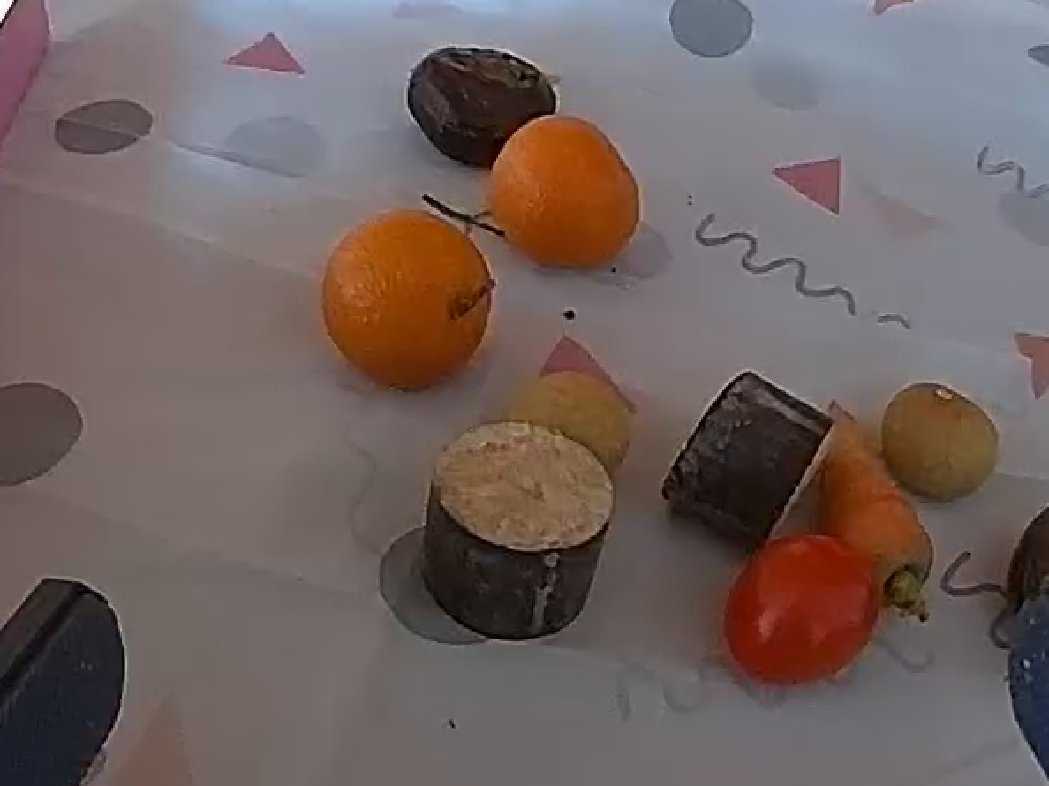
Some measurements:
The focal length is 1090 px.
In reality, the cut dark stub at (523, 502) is 1.2 in wide.
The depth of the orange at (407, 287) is 9.1 in.
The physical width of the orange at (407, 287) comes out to 1.5 in.
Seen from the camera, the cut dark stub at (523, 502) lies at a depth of 7.7 in.
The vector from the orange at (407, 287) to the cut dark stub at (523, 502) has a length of 2.3 in.
